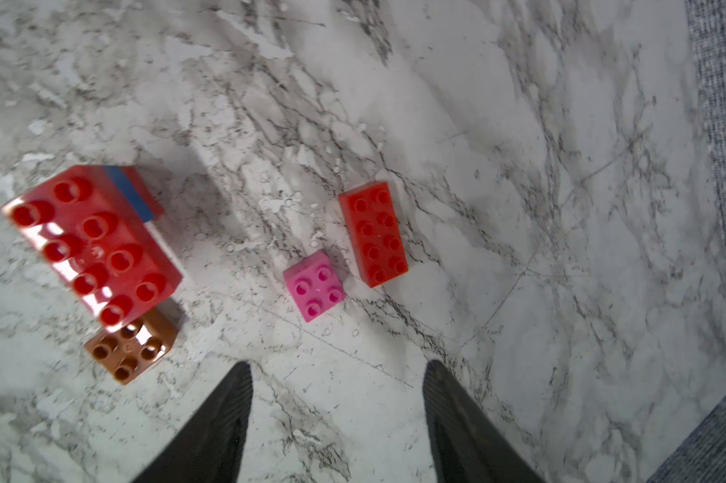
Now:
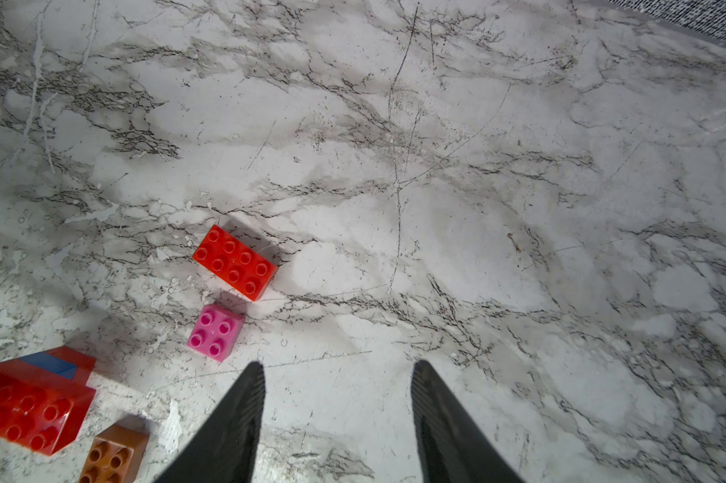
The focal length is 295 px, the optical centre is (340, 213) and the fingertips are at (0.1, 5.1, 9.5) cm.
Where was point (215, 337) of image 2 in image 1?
[317, 295]
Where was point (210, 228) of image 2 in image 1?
[373, 178]
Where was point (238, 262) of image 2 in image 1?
[385, 242]
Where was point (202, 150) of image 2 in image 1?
[410, 79]
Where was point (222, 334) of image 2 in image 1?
[327, 300]
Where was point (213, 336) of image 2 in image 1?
[315, 293]
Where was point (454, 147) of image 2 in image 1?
[577, 273]
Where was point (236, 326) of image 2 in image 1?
[340, 299]
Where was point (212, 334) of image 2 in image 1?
[316, 290]
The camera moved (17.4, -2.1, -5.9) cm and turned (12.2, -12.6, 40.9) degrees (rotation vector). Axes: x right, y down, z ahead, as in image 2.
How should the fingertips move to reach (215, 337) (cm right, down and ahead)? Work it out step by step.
In image 1: (317, 295)
Lens distortion: small
With the camera's turn undone = (317, 295) rotated by (-12.2, 12.6, -40.9) degrees = (468, 337)
Disparity in x = 468 - 215 = 253 px
Pixels from centre = 468 - 340 = 128 px
Depth = (focal length × move right - pixels from centre × move ahead) / disparity = (295 × 17.4 - 128 × (-5.9)) / 253 = (5133 - (-755.2)) / 253 = 5888.2 / 253 = 23.3 cm
Right of the camera ≈ -9.8 cm
Down from the camera ≈ 9.1 cm
Offset = (right, down, depth) - fingertips = (-9.8, 9.1, 23.3) - (0.1, 5.1, 9.5) = (-9.9, 4.0, 13.8) cm
Between the fingers? no
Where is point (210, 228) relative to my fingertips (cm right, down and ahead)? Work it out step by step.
In image 1: (373, 178)
Lens distortion: small
With the camera's turn undone = (373, 178) rotated by (-12.2, 12.6, -40.9) degrees = (425, 200)
Disparity in x = 425 - 210 = 215 px
Pixels from centre = 425 - 340 = 85 px
Depth = (focal length × move right - pixels from centre × move ahead) / disparity = (295 × 17.4 - 85 × (-5.9)) / 215 = (5133 - (-501.5)) / 215 = 5634.5 / 215 = 26.2 cm
Right of the camera = (x - centre x) × depth / focal length = (210 - 340) × 26.2 / 295 = -11.5 cm
Down from the camera = (y - centre y) × depth / focal length = (228 - 213) × 26.2 / 295 = 1.3 cm
Offset = (right, down, depth) - fingertips = (-11.5, 1.3, 26.2) - (0.1, 5.1, 9.5) = (-11.6, -3.8, 16.7) cm
Between the fingers? no
